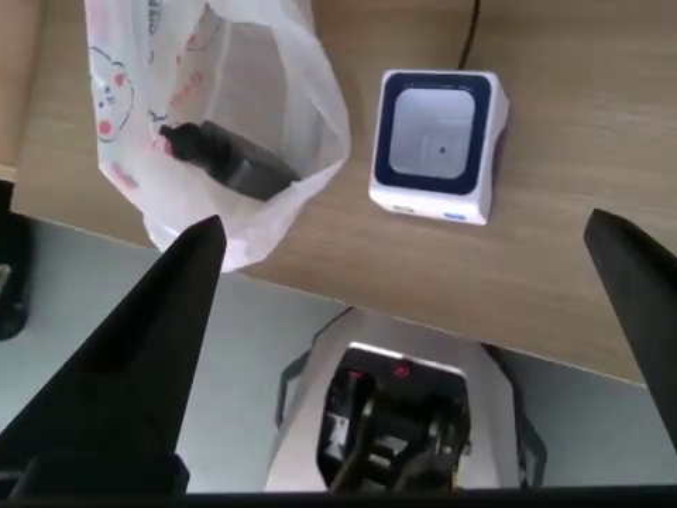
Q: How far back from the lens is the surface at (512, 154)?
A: Depth: 0.382 metres.
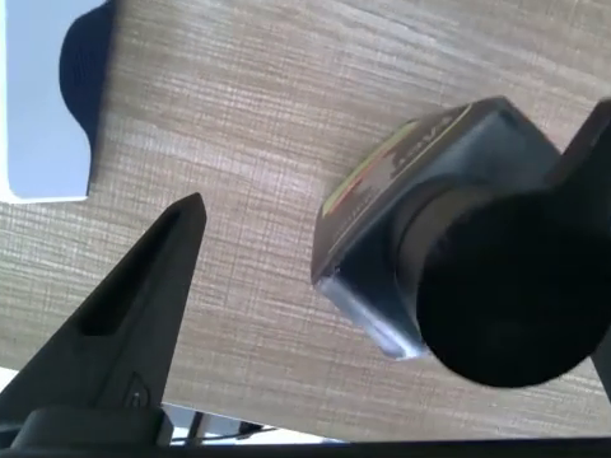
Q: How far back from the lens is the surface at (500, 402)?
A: Depth: 0.208 metres.
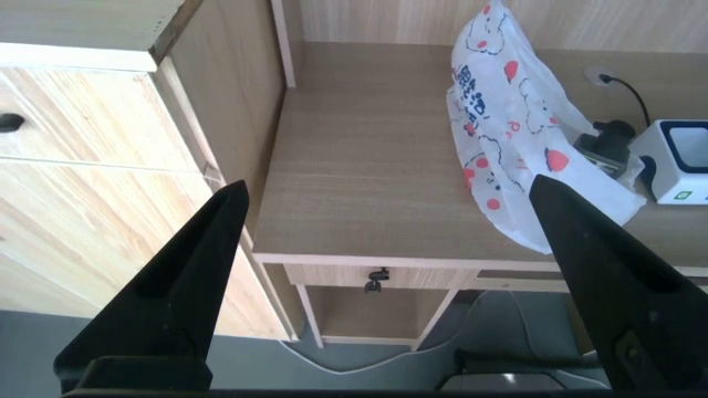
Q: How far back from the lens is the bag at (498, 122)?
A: Depth: 0.476 metres.
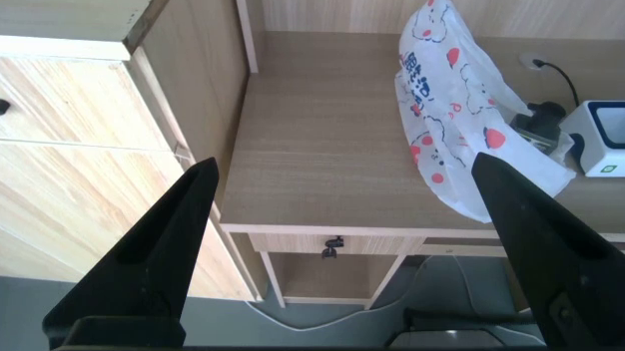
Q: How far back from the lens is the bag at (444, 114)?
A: Depth: 0.475 metres.
